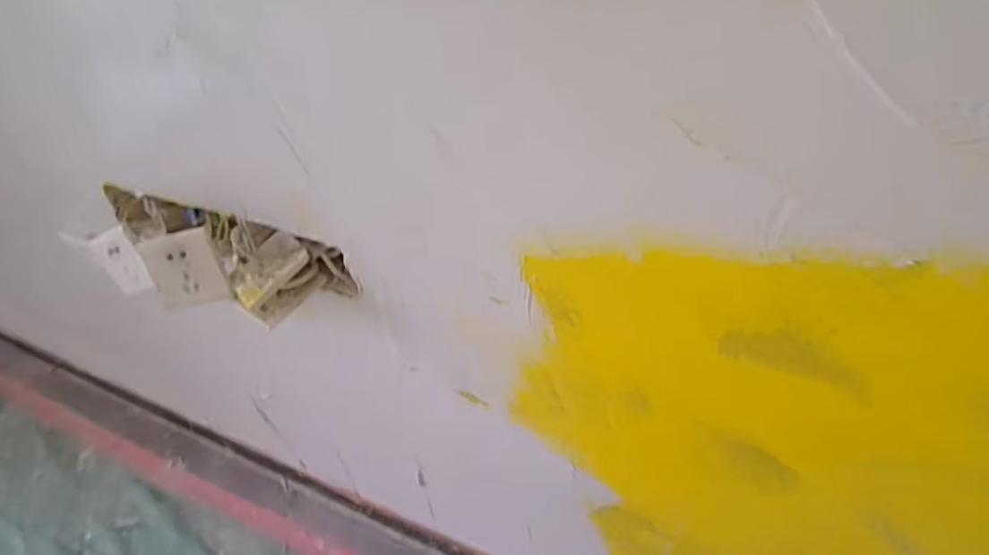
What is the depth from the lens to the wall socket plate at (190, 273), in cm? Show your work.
Edges: (168, 233), (199, 304)
True size parallel to the image plane ≈ 8.8 cm
Size in the image = sqrt((199 - 168)^2 + (304 - 233)^2) = 77 px
Focal length ≈ 620 px
Depth = focal length * true size / size in the image = 620 * 8.8 / 77 = 70.9 cm
